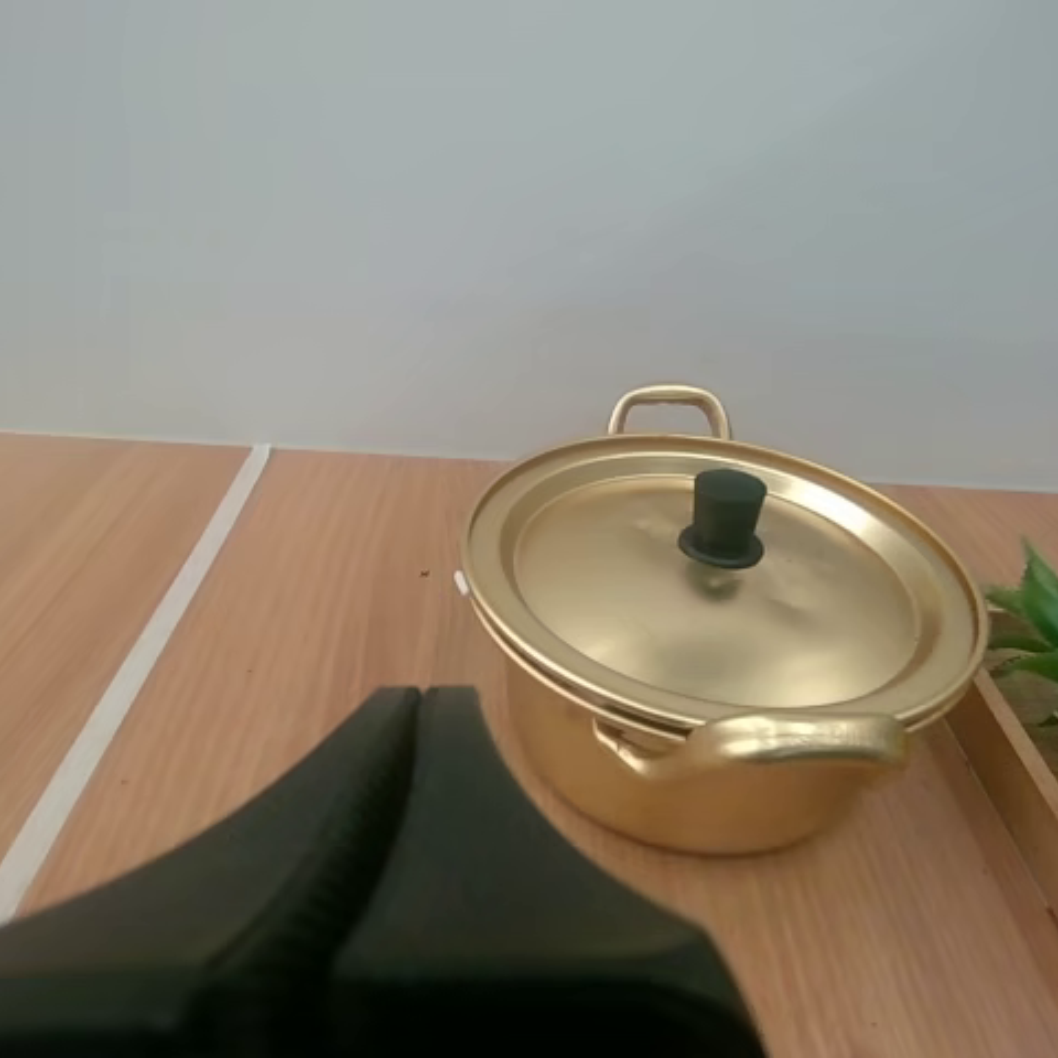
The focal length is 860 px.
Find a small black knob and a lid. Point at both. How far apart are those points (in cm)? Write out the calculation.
Small black knob: pixel (717, 538), depth ≈ 27.8 cm
Lid: pixel (693, 578), depth ≈ 27.5 cm
Offset in the image plane ≈ 1.5 cm
Depth offset = 27.8 − 27.5 = 0.3 cm
Total distance = √(offset in the image plane² + depth offset²) = √(1.5² + 0.3²) = 1.5 cm
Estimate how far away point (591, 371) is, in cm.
46.7
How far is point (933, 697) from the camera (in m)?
0.231
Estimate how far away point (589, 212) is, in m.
0.421
